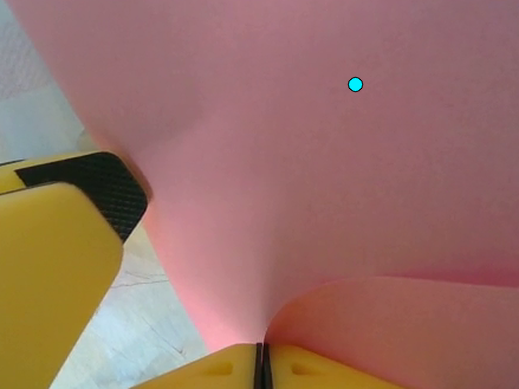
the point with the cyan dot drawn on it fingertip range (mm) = 61
